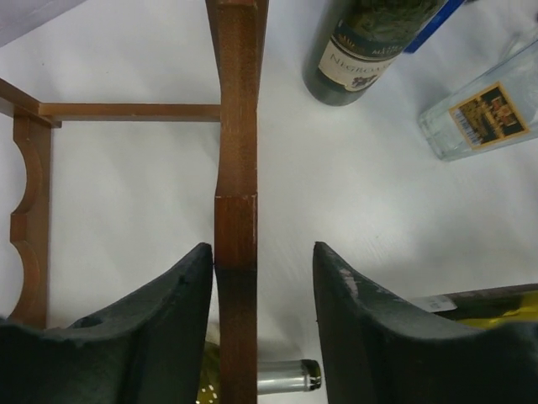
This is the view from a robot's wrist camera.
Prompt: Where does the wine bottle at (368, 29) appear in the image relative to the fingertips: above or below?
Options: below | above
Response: above

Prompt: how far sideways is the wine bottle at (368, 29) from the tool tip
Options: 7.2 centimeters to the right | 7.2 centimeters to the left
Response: 7.2 centimeters to the right

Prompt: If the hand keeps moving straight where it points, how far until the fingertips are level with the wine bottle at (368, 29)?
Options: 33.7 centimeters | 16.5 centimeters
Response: 16.5 centimeters

